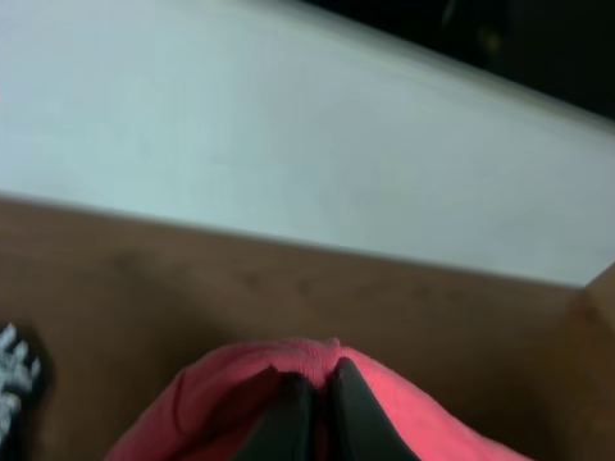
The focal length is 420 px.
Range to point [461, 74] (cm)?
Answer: 60.2
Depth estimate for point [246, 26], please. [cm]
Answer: 50.5
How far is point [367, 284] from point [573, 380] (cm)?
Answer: 44.9
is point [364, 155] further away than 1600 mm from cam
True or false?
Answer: False
